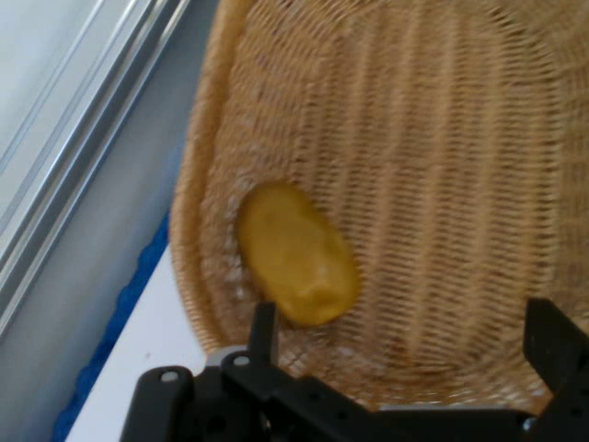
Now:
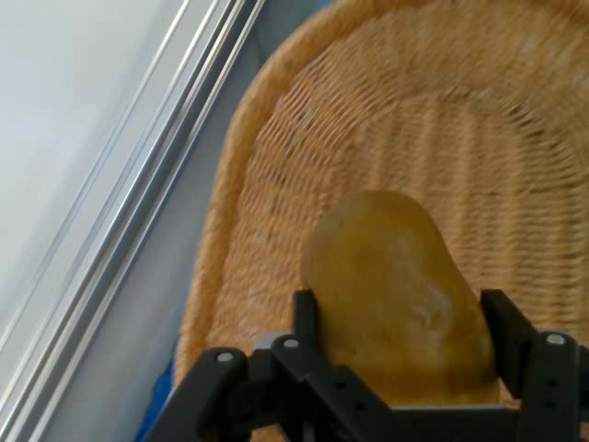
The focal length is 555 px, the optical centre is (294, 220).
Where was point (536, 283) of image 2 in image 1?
[517, 166]
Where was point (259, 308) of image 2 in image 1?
[247, 189]
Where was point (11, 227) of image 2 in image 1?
out of view
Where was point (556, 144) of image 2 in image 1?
[536, 42]
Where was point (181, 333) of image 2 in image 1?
[175, 196]
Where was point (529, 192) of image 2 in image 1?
[512, 85]
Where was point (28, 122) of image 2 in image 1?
out of view
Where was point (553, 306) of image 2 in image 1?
[536, 187]
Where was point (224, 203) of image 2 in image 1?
[218, 71]
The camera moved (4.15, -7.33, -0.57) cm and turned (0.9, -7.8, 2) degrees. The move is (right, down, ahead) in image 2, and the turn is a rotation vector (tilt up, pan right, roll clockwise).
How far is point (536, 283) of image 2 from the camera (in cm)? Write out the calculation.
In image 1: (517, 166)
Lens distortion: small
With the camera's turn undone = (517, 166) rotated by (-0.9, 7.8, -2) degrees = (608, 162)
Parallax in y = 162 - 283 = -121 px
Pixels from centre = 162 - 220 = -58 px
Depth = (focal length * move down - pixels from centre * move ahead) / parallax = (555 * (-7.33) - (-58) * (-0.57)) / (-121) = (-4068.15 - 33.06) / (-121) = -4101.21 / (-121) = 33.9 cm
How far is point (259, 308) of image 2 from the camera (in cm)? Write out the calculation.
In image 1: (247, 189)
Lens distortion: small
With the camera's turn undone = (247, 189) rotated by (-0.9, 7.8, -2) degrees = (322, 198)
Parallax in y = 198 - 308 = -110 px
Pixels from centre = 198 - 220 = -22 px
Depth = (focal length * move down - pixels from centre * move ahead) / parallax = (555 * (-7.33) - (-22) * (-0.57)) / (-110) = (-4068.15 - 12.54) / (-110) = -4080.69 / (-110) = 37.1 cm
